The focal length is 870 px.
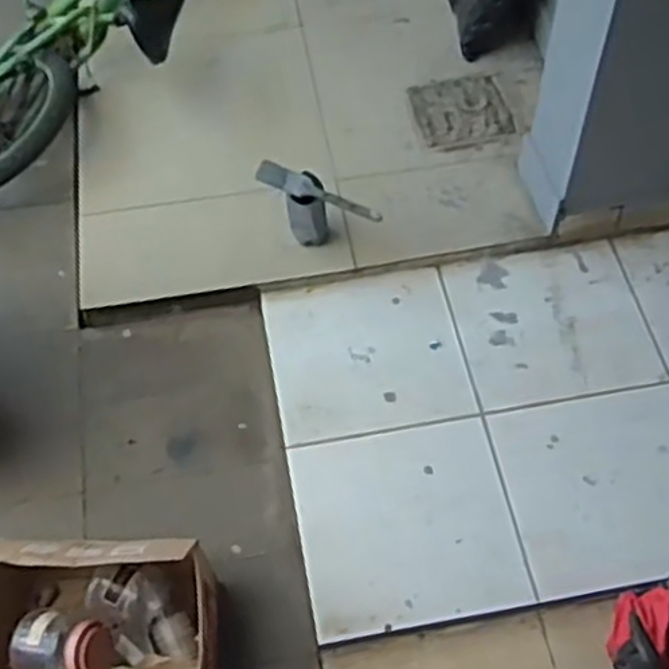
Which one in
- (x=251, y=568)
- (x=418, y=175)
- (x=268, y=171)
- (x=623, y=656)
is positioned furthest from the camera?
(x=418, y=175)

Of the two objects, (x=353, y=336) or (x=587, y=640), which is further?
(x=353, y=336)

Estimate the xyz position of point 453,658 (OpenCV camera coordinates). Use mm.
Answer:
(214, 585, 1516)

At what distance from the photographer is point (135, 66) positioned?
8.048 feet

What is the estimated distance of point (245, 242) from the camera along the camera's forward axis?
2111 millimetres

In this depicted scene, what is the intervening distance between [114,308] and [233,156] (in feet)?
1.62

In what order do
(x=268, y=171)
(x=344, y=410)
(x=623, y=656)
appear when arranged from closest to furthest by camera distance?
(x=623, y=656), (x=344, y=410), (x=268, y=171)

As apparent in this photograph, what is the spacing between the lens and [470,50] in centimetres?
248.1

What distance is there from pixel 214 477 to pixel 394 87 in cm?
123.3

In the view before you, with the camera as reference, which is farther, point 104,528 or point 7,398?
point 7,398

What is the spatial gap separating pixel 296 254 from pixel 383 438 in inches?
20.71

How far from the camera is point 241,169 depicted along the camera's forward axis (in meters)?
2.23

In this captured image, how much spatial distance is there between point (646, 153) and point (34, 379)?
1.44m

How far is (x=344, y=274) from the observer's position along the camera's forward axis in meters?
2.04

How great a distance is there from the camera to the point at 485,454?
5.720 ft

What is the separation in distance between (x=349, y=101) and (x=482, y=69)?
0.37m

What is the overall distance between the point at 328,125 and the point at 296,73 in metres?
0.15

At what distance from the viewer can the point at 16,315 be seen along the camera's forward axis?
204.1 centimetres

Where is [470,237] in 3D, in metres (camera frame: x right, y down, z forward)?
(0.323, -0.226, 2.095)

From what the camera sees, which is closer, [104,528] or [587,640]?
[587,640]

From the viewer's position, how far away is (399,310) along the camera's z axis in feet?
6.47

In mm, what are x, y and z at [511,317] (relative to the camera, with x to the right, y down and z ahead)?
(390, -34, 1931)

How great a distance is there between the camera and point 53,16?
2500mm
